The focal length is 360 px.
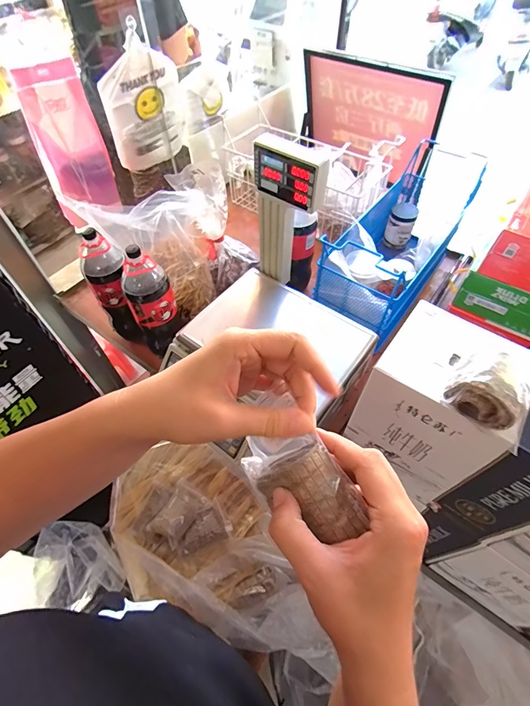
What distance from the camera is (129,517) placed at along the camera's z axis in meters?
0.802

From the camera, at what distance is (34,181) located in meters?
1.541

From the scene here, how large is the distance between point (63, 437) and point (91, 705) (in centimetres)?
15.7

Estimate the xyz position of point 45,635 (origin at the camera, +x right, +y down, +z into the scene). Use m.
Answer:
(-0.130, 0.167, 0.211)

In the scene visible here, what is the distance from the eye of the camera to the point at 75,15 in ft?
4.072

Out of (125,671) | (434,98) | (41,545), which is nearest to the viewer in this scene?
(125,671)

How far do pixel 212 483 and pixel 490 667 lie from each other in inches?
23.99

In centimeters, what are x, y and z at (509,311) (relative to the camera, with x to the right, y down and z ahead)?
(55.4, -9.5, 80.6)

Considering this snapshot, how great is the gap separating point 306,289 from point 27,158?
1356 mm

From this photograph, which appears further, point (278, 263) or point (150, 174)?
point (150, 174)

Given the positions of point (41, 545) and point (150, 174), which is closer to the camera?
point (41, 545)

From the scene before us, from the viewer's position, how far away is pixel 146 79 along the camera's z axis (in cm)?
92.4

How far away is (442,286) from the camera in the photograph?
106.8 centimetres

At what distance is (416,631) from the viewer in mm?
749

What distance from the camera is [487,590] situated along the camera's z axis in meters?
0.567

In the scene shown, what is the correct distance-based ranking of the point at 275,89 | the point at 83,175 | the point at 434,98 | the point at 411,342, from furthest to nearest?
the point at 275,89
the point at 434,98
the point at 83,175
the point at 411,342

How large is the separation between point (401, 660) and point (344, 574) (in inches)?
2.13

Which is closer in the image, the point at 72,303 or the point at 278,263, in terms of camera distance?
the point at 278,263

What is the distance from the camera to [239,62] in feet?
4.745

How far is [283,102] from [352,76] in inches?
10.35

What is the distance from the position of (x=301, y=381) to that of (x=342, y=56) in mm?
1450

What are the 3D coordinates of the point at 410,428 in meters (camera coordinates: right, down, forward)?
(0.169, 0.088, 0.414)

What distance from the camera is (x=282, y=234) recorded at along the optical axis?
0.782m
